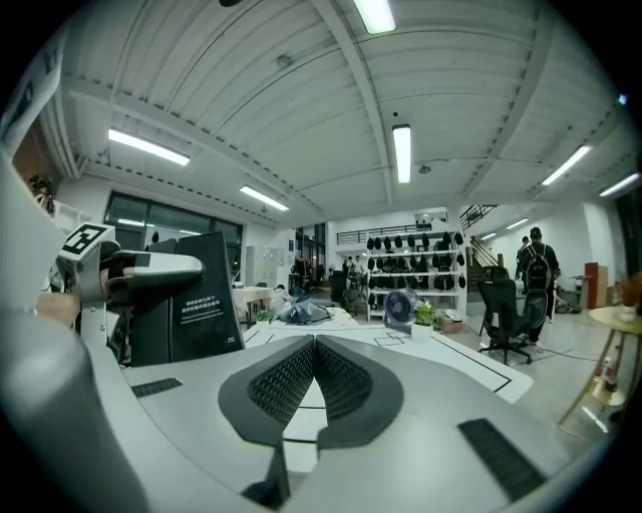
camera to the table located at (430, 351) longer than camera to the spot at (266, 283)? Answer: no
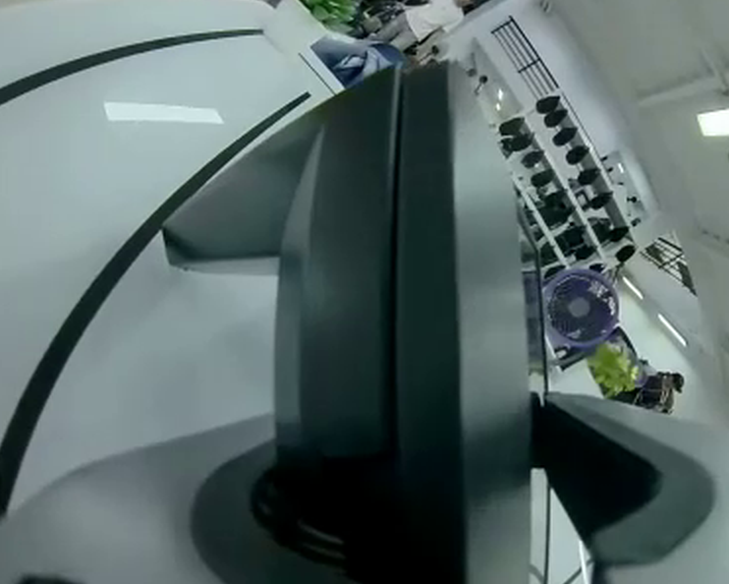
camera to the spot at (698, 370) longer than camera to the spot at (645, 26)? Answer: yes
